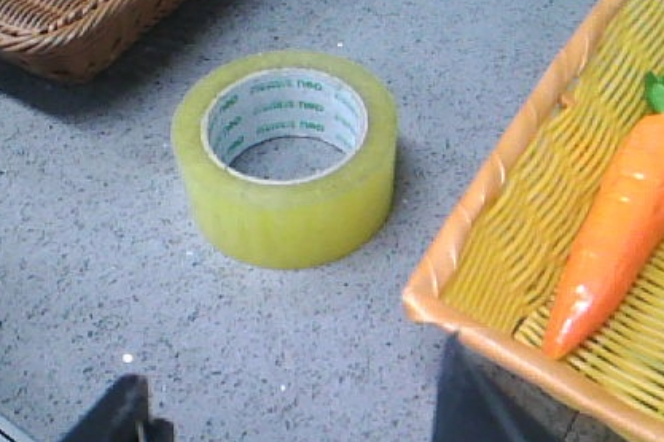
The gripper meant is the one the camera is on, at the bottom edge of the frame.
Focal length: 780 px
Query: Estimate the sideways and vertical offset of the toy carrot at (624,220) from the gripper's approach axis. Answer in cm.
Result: right: 14.4 cm, then down: 5.2 cm
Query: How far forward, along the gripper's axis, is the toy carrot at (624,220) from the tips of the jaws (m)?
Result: 0.222 m
